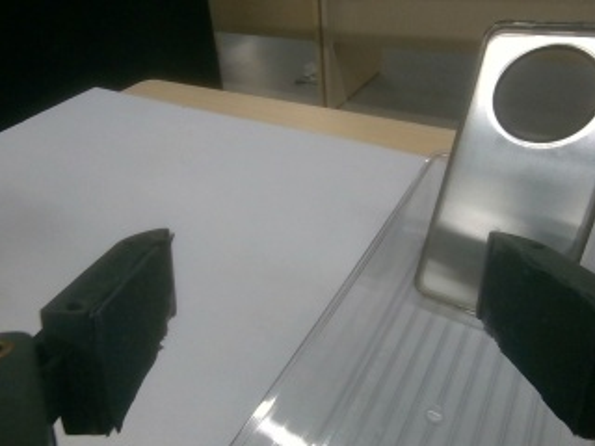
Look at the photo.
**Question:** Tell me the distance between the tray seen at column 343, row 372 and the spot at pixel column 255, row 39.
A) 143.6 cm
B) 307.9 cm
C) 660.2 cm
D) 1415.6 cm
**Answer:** B

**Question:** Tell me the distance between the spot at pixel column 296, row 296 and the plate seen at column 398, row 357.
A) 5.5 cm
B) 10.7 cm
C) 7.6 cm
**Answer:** C

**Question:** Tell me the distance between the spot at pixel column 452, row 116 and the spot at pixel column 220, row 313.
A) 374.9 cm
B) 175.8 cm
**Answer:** B

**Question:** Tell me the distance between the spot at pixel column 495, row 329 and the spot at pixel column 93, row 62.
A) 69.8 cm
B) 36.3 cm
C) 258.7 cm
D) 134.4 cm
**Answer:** D

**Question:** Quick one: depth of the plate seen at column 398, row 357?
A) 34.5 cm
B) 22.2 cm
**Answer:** B

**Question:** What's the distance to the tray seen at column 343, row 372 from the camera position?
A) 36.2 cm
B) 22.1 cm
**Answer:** B

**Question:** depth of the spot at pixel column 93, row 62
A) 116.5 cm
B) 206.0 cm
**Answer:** A

